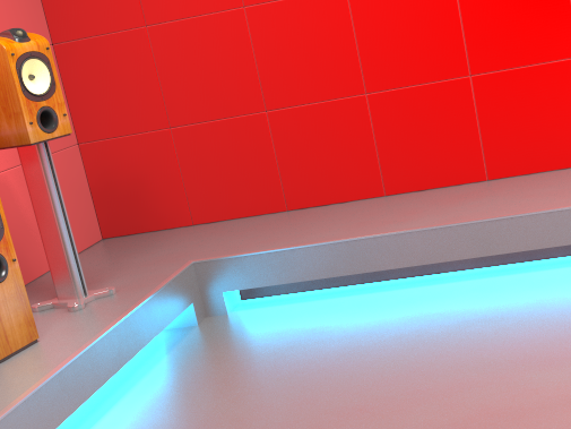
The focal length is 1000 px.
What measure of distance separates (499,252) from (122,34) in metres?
2.19

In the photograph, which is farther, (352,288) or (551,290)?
(352,288)

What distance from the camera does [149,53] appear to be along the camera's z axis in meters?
4.97

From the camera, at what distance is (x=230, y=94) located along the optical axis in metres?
4.92

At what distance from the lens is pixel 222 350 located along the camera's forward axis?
3835mm

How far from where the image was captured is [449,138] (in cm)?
469

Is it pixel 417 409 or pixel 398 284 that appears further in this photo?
pixel 398 284

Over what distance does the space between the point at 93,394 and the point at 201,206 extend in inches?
73.8

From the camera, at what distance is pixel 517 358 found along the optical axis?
10.1 ft

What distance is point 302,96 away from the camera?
4826 millimetres

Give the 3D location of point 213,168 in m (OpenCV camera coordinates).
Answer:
(-0.35, -0.23, 5.03)

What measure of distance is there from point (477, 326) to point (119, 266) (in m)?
1.76

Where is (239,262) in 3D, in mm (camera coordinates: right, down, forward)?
(-192, 200, 4237)

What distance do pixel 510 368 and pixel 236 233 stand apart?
1937 mm

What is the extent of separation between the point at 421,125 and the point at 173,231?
1350 mm

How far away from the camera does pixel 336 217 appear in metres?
4.57

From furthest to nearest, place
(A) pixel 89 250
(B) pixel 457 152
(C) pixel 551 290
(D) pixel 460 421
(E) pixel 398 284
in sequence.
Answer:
1. (A) pixel 89 250
2. (B) pixel 457 152
3. (E) pixel 398 284
4. (C) pixel 551 290
5. (D) pixel 460 421

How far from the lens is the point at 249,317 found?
4.19 metres

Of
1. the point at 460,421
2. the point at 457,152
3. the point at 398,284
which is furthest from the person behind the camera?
the point at 457,152

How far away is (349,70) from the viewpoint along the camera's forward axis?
4.74 metres

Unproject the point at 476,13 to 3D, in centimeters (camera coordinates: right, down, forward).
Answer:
(87, -92, 453)

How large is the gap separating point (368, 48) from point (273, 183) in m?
0.82

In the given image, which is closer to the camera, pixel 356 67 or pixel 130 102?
pixel 356 67
